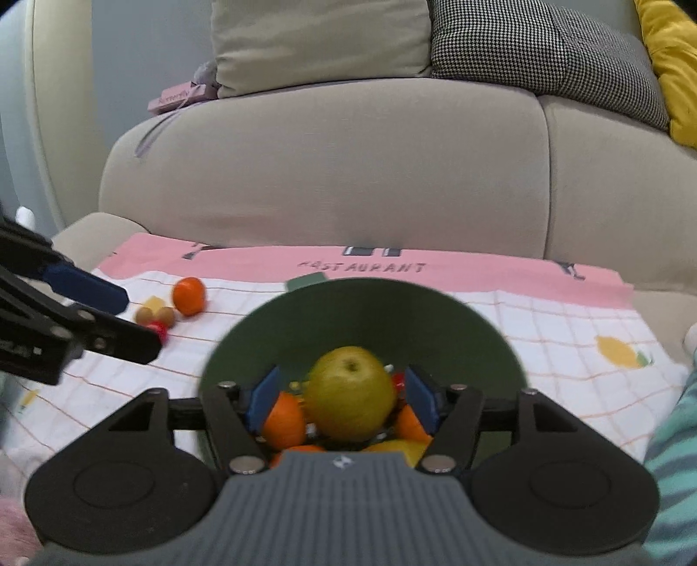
From this vantage point, how far off is point (513,96)? 393 mm
From this vantage point, how far off is point (542,289)? 351 mm
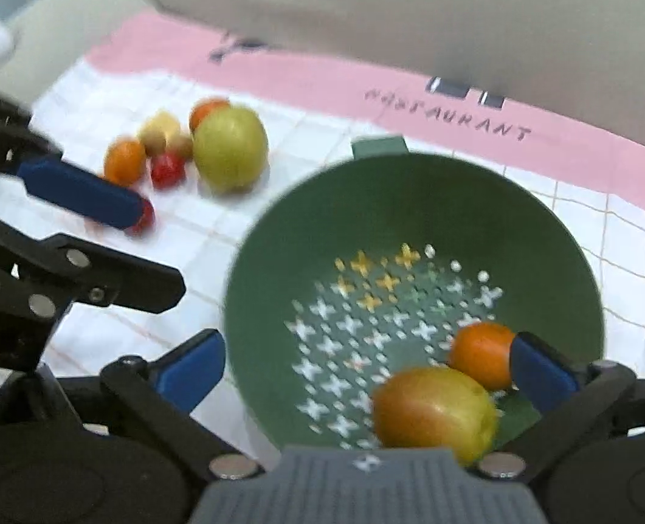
From this vantage point, how far off is point (396,121)? 409 mm
From this vantage point, how far off is point (633,122)? 380 mm
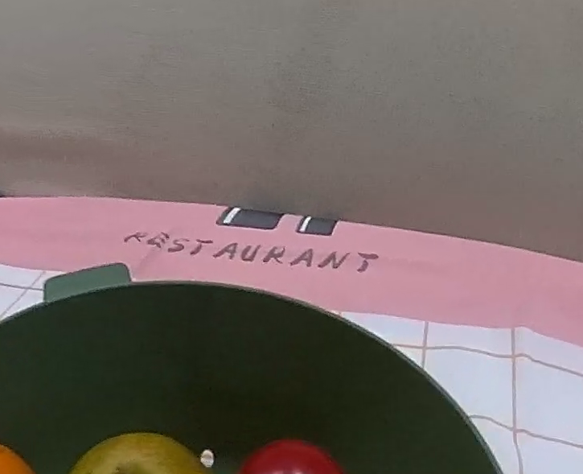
From this vantage point, how far off is point (470,395)? 274 mm
From this vantage point, how far off is point (260,76)? 437 mm
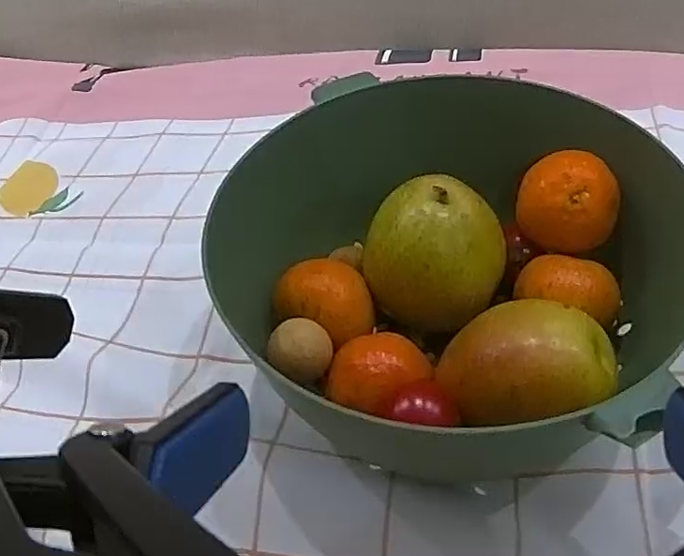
From this vantage point, how far off is point (219,51)? 590 mm
From this vantage point, how far off is point (350,37)? 558 mm
